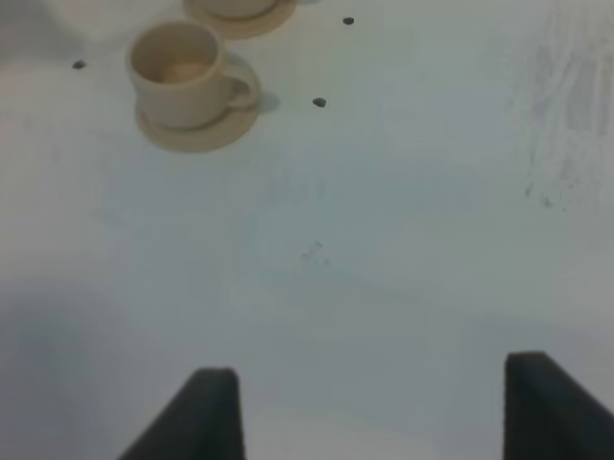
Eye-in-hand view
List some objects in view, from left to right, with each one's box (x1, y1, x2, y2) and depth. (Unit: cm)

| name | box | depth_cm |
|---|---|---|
| beige cup | [127, 21, 260, 130] | 48.4 |
| beige saucer | [136, 107, 259, 153] | 46.6 |

